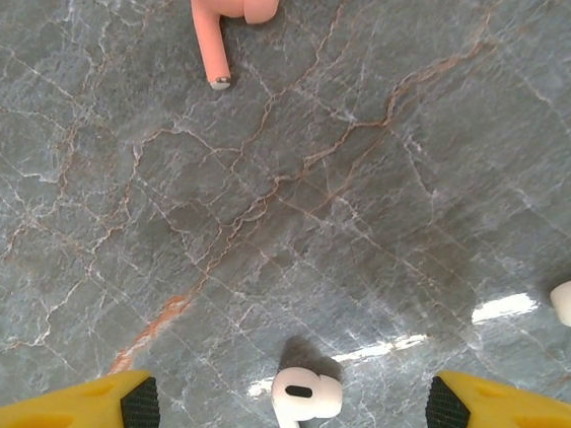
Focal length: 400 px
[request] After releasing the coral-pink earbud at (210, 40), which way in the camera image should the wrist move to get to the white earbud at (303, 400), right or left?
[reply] Right
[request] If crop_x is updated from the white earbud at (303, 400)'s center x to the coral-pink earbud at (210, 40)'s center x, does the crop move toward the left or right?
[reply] Left
